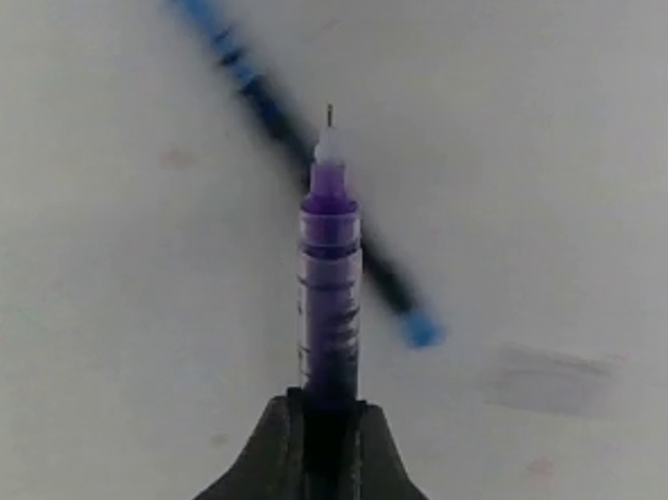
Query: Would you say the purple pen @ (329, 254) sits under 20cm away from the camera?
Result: yep
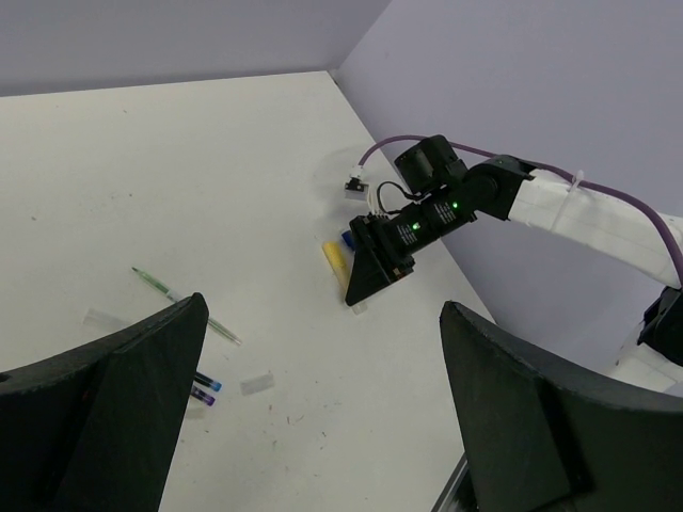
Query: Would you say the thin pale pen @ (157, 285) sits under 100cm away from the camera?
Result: yep
